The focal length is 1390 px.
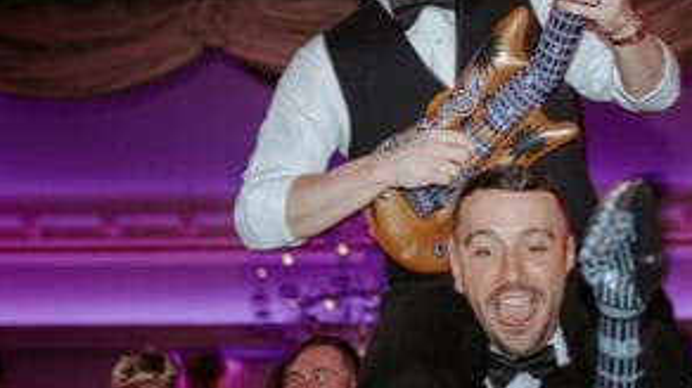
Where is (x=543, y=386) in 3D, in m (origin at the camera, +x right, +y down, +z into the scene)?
(0.33, 0.32, 2.31)

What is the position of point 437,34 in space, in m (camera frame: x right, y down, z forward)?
(0.18, -0.32, 2.74)

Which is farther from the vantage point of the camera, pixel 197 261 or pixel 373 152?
pixel 197 261

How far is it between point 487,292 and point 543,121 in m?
0.44

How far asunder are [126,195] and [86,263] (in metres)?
0.99

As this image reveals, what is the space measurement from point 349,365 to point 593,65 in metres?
2.37

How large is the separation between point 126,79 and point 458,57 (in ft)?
15.3

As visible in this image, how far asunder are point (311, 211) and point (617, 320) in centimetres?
105

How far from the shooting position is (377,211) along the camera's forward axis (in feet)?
8.87

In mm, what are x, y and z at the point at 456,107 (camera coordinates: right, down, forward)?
(204, -160, 2568)

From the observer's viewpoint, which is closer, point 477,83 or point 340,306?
point 477,83

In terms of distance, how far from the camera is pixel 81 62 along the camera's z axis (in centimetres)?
722

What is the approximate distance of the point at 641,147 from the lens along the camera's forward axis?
11.4 m

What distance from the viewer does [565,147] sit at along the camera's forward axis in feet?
8.49

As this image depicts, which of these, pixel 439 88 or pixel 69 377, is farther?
pixel 69 377

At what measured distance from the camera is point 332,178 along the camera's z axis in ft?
8.41

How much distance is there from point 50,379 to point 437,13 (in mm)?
11392

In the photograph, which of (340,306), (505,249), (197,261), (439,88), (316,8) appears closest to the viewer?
(505,249)

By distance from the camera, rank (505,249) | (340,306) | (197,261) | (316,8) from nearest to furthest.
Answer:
(505,249) → (316,8) → (340,306) → (197,261)

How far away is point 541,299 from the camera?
2264 mm

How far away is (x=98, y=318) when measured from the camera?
44.4 ft

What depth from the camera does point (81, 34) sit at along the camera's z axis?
7250 mm

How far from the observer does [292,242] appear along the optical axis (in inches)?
108
